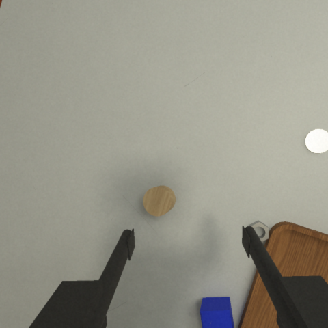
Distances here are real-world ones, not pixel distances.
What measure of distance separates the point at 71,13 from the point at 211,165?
0.267m

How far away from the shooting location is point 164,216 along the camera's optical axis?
29.9 centimetres

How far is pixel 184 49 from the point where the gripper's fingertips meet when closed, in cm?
22.8

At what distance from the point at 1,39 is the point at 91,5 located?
143 mm

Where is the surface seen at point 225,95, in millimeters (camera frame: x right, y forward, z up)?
(70, 282, 78)

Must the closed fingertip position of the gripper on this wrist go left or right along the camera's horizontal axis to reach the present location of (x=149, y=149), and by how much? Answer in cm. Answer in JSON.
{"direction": "left", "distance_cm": 3.2}

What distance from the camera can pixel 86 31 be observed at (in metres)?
0.329

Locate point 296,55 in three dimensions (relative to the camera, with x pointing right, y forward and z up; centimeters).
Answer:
(14.2, 26.2, 11.6)

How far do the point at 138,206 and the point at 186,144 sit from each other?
9.5 centimetres

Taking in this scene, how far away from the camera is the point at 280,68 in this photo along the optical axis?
26.6cm

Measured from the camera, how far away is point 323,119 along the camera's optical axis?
0.836ft

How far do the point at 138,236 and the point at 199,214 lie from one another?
8.0 cm

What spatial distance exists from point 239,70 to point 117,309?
12.63 inches

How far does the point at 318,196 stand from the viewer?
25.6 centimetres

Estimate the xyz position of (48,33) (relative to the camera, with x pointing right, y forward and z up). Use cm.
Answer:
(-15.3, 34.3, 17.4)

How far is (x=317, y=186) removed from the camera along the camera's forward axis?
25.6cm

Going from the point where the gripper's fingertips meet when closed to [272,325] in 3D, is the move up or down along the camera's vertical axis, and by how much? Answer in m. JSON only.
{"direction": "down", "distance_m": 0.129}

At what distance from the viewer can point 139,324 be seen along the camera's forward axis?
12.07 inches

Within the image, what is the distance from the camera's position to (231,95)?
28.0cm

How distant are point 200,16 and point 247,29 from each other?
0.188ft

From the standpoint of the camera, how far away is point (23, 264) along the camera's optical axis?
0.351 metres
